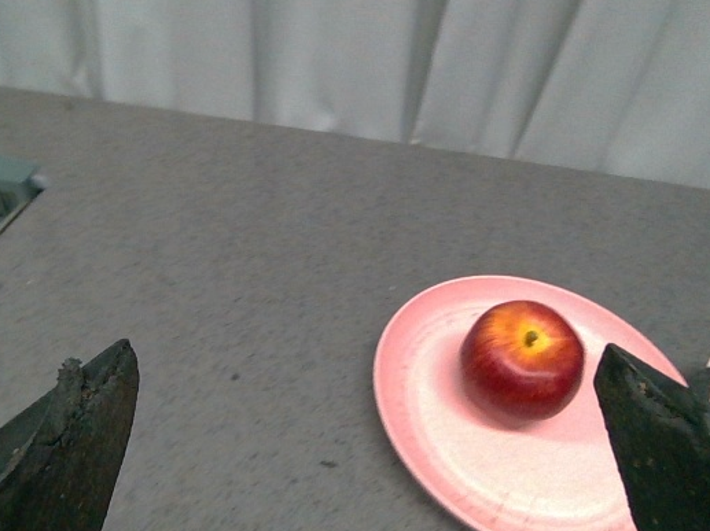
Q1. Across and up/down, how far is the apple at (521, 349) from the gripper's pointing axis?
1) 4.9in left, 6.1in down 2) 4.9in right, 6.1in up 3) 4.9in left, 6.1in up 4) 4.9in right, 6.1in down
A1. 4)

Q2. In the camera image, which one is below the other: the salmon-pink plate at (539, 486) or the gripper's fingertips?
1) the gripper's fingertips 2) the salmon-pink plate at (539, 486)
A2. 2)

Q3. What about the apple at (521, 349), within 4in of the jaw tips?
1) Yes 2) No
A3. 2)

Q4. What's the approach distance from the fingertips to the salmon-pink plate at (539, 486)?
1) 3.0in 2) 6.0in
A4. 2)

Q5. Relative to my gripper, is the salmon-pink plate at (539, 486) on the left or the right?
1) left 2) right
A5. 2)

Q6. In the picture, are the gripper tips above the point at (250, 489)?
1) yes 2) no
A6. 1)

